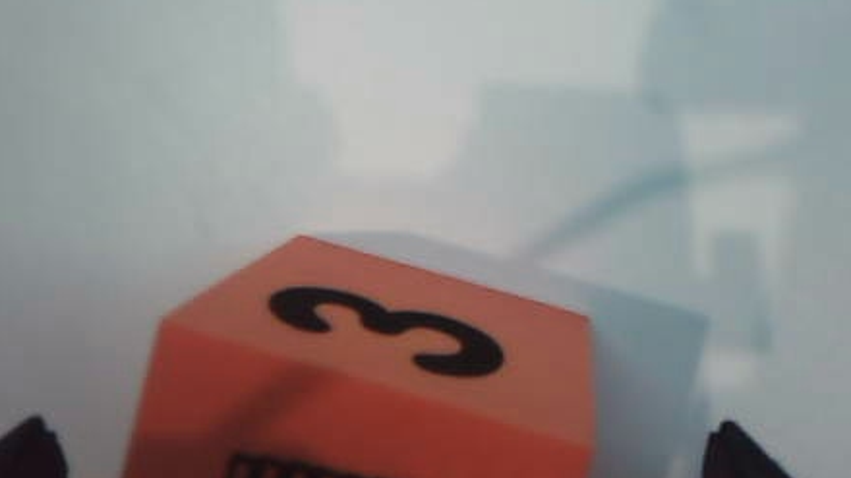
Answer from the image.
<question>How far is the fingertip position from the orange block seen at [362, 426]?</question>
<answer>0.4 cm.</answer>
